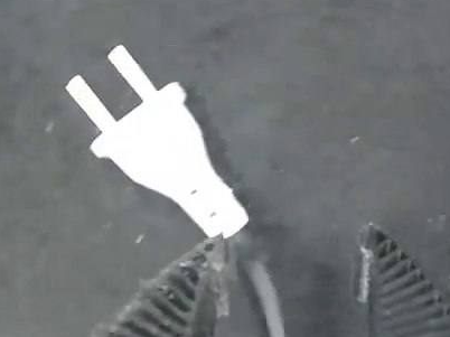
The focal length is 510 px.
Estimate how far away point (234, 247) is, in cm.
14.5
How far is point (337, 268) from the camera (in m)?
0.152
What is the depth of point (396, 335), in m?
0.093
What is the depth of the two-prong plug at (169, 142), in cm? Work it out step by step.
Real span: about 2.3 cm
Edge pixels: (119, 168), (199, 128)
Span in pixels = sqrt((199 - 119)^2 + (168 - 128)^2) = 89 px
Depth = focal length * real span / span in pixels = 510 * 2.3 / 89 = 13.2 cm
